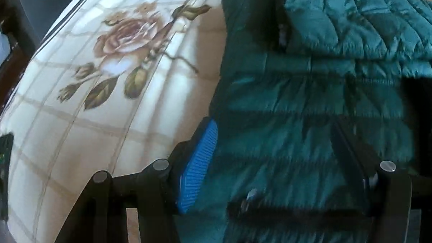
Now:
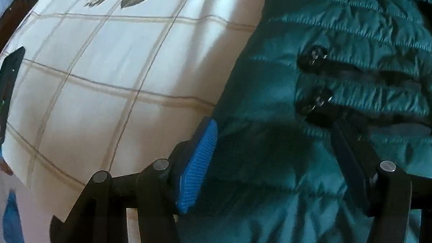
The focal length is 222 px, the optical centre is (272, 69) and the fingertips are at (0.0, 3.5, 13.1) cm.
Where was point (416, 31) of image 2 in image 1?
[389, 136]
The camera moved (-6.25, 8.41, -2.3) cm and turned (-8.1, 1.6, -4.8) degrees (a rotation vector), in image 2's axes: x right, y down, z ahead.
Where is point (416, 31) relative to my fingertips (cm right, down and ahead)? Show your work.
In image 1: (389, 136)
Lens distortion: too large to triangulate
Estimated depth ≈ 20.0 cm
Right of the camera ≈ 15.6 cm
Down from the camera ≈ -4.1 cm
Offset = (right, down, depth) - fingertips = (15.6, -4.1, 20.0) - (0.0, 3.5, 13.1) = (15.6, -7.6, 6.9) cm
Would closing now pinch that exact spot? no
